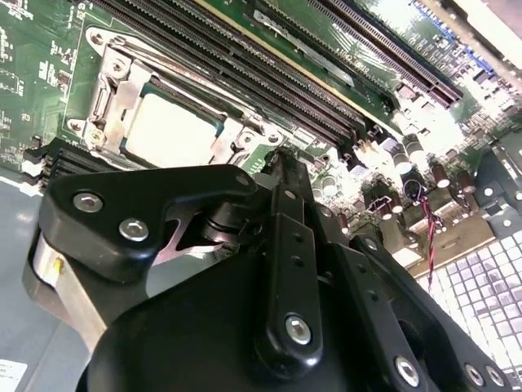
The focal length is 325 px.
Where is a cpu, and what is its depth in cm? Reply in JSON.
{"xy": [172, 132], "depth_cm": 16.7}
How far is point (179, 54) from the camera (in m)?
0.144
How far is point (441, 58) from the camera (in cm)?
13.9
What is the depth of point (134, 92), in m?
0.154
